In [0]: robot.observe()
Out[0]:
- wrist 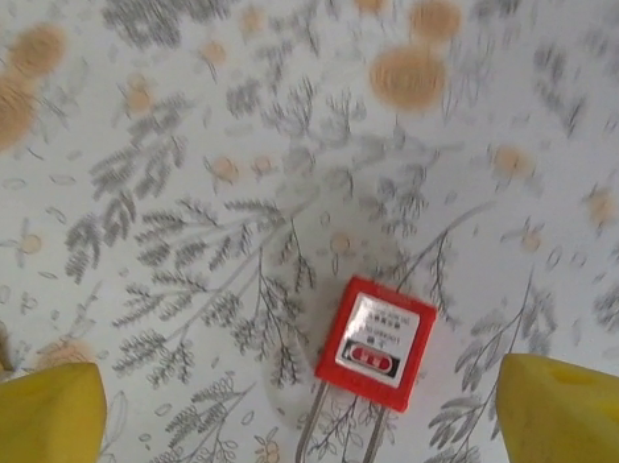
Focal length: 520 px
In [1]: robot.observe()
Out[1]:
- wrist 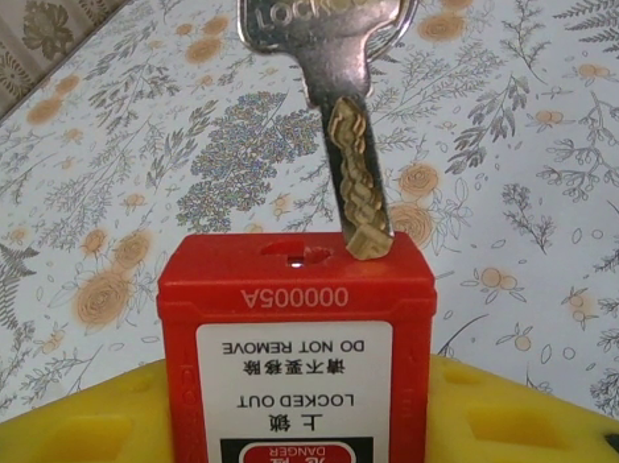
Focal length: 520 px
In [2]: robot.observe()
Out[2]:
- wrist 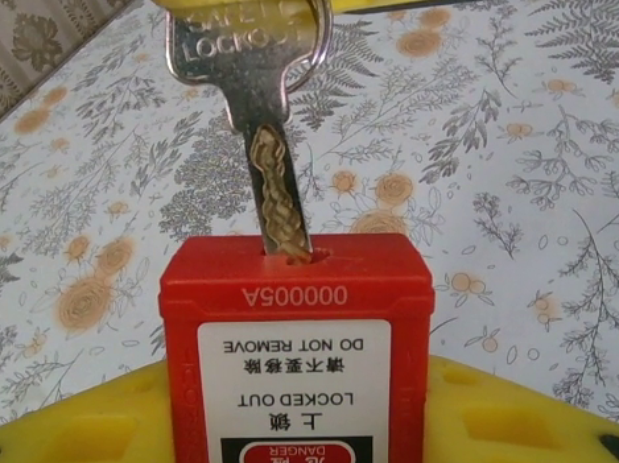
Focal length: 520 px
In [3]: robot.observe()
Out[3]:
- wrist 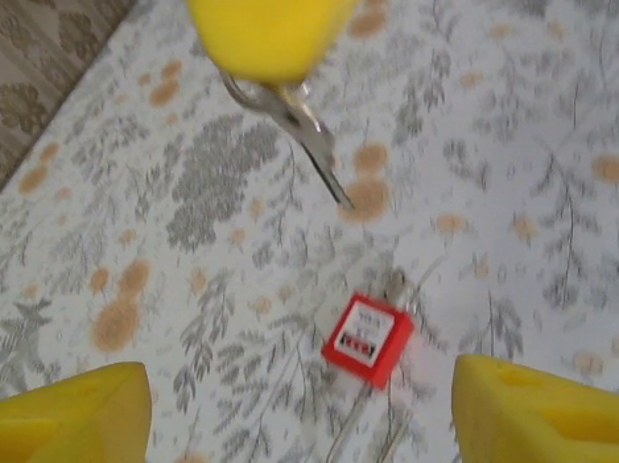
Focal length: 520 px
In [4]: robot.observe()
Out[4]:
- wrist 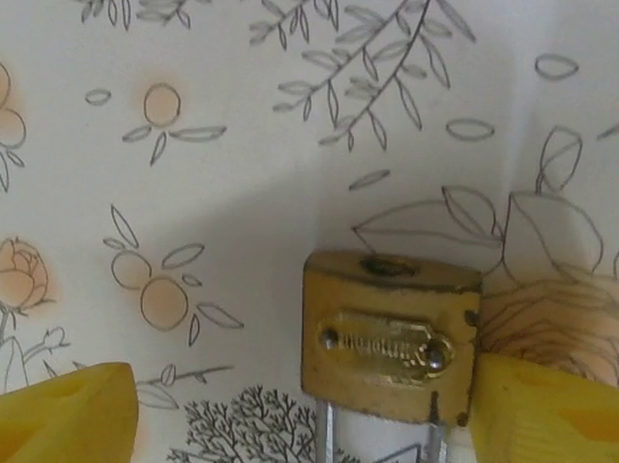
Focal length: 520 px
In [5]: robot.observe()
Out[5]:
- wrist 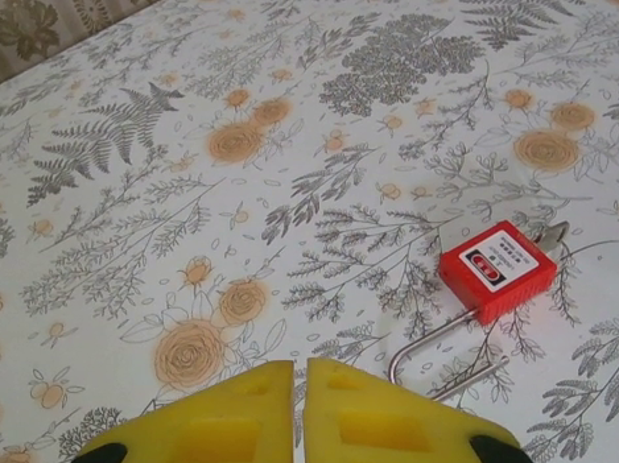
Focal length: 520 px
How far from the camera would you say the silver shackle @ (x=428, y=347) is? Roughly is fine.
26 cm
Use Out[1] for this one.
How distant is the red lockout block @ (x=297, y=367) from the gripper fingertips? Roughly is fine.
2 cm
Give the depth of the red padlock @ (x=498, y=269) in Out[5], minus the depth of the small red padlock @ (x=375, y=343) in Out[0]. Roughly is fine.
5 cm
